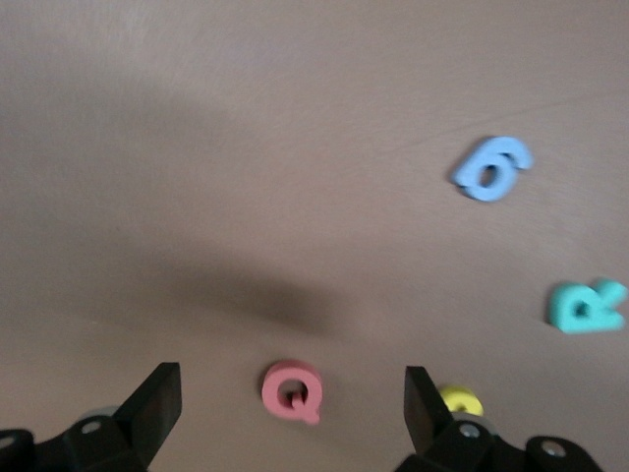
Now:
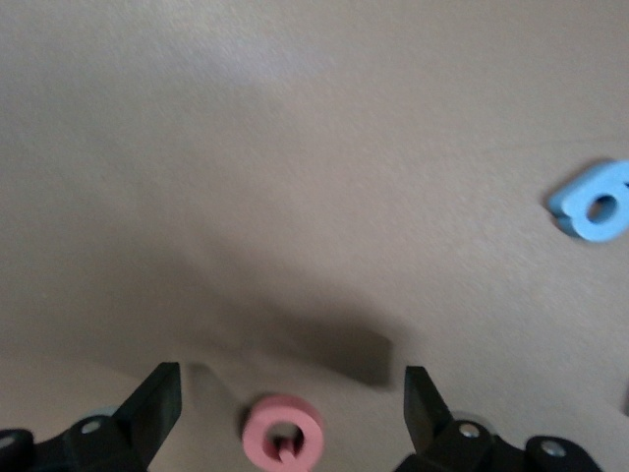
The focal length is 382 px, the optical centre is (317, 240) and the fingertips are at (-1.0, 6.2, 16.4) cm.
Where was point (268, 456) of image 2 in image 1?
[283, 406]
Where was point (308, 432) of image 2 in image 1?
[310, 384]
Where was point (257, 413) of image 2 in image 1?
[270, 375]
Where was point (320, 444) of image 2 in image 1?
[321, 392]
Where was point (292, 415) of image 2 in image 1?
[296, 374]
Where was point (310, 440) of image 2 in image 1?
[312, 390]
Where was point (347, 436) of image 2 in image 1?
[340, 381]
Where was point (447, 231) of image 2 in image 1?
[381, 212]
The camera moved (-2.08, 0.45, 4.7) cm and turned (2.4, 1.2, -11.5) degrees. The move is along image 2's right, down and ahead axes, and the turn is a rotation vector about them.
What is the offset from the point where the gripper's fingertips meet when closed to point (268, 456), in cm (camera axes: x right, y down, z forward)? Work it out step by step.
Same point in image 1: (283, 406)
Lens distortion: small
Without the rotation = (283, 406) rotated by (-2.4, -1.2, 11.5) degrees = (239, 415)
Parallax in y = 415 - 456 = -41 px
Pixels from centre = 415 - 240 = 175 px
Depth = (focal length * move down - pixels from centre * move ahead) / parallax = (382 * 0.45 - 175 * 4.7) / (-41) = (171.9 - 822.5) / (-41) = -650.6 / (-41) = 15.9 cm
Right of the camera = (x - centre x) * depth / focal length = (268 - 317) * 15.9 / 382 = -2.0 cm
Down from the camera = (y - centre y) * depth / focal length = (456 - 240) * 15.9 / 382 = 9.0 cm
Offset = (right, down, depth) - fingertips = (-2.0, 9.0, 15.9) - (-1.0, 6.2, 16.4) = (-1.0, 2.8, -0.5) cm
Between the fingers? no
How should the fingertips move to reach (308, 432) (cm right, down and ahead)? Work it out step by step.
Same point in image 1: (310, 384)
Lens distortion: small
Without the rotation = (310, 384) rotated by (-2.4, -1.2, 11.5) degrees = (271, 397)
Parallax in x = 271 - 308 = -37 px
Pixels from centre = 271 - 317 = -46 px
Depth = (focal length * move right - pixels from centre * move ahead) / parallax = (382 * (-2.08) - (-46) * 4.7) / (-37) = (-794.56 - (-216.2)) / (-37) = -578.36 / (-37) = 15.6 cm
Right of the camera = (x - centre x) * depth / focal length = (308 - 317) * 15.6 / 382 = -0.4 cm
Down from the camera = (y - centre y) * depth / focal length = (432 - 240) * 15.6 / 382 = 7.8 cm
Offset = (right, down, depth) - fingertips = (-0.4, 7.8, 15.6) - (-1.0, 6.2, 16.4) = (0.6, 1.6, -0.8) cm
Between the fingers? maybe
